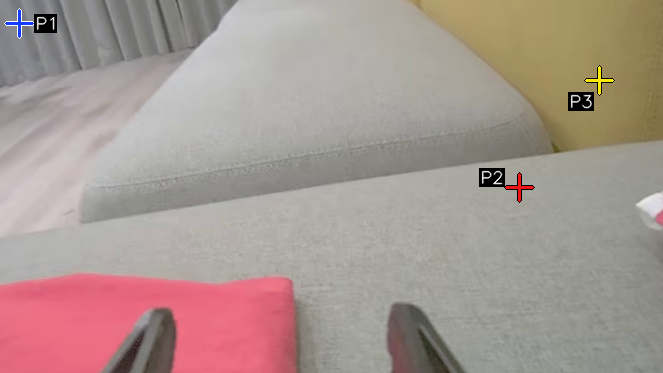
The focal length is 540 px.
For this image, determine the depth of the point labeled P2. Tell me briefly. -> I'd estimate 35.6 cm.
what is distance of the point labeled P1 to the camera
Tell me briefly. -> About 349.7 cm from the camera.
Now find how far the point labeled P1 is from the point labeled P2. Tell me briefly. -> I'd say 395.5 cm.
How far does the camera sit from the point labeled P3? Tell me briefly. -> It's about 58.4 cm away.
